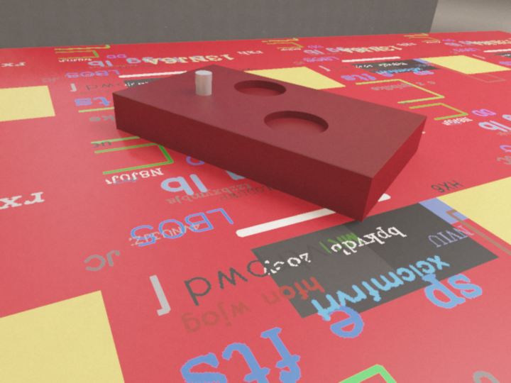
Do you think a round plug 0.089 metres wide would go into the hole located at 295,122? No
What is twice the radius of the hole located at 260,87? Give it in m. 0.041 metres
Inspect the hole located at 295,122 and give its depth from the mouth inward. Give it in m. 0.005 metres
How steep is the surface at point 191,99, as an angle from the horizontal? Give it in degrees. 0°
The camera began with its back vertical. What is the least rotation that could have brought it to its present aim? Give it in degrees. 31°
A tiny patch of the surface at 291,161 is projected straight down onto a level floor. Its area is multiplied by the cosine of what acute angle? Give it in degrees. 90°
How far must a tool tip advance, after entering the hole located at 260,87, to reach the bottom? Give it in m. 0.006 metres
